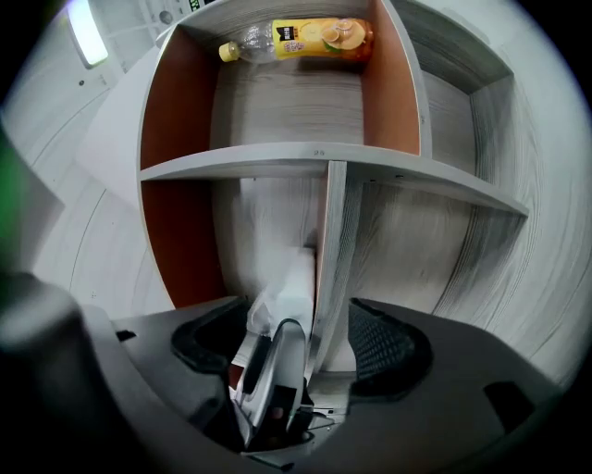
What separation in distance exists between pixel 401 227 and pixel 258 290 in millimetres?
324

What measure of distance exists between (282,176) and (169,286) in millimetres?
236

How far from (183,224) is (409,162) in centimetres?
27.9

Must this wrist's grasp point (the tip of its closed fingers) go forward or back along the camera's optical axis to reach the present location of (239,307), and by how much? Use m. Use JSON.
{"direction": "back", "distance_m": 0.029}

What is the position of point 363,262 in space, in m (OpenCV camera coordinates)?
(0.131, 0.058, 0.254)

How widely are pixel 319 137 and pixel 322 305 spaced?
227mm

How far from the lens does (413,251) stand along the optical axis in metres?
0.235

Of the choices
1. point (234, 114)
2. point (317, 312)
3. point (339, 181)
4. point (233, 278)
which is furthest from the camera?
point (233, 278)

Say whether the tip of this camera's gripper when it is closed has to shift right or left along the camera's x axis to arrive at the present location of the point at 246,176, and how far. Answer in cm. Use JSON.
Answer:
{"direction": "left", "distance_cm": 6.9}

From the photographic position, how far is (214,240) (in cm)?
26.6

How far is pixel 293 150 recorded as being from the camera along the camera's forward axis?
8.4cm

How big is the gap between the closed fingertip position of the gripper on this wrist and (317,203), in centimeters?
16.1

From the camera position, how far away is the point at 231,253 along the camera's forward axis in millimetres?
273

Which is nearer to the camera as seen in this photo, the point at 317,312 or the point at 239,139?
the point at 317,312

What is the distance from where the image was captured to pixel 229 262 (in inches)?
11.07

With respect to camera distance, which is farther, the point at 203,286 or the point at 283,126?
the point at 203,286

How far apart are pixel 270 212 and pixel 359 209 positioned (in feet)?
0.501

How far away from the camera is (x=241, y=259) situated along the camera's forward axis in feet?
0.903

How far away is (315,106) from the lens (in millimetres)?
176

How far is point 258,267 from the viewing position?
0.907 feet

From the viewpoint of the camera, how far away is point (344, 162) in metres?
0.082

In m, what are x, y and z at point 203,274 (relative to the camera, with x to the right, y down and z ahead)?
(-0.177, 0.080, 0.232)

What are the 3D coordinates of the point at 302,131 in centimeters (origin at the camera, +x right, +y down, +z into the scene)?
(1.1, -15.9, 19.2)

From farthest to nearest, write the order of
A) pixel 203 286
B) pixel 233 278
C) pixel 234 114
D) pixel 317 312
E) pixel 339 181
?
1. pixel 233 278
2. pixel 203 286
3. pixel 234 114
4. pixel 317 312
5. pixel 339 181

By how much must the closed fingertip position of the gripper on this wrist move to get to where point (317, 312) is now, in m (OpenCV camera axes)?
(0.027, 0.021, 0.012)

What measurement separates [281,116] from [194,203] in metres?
0.203
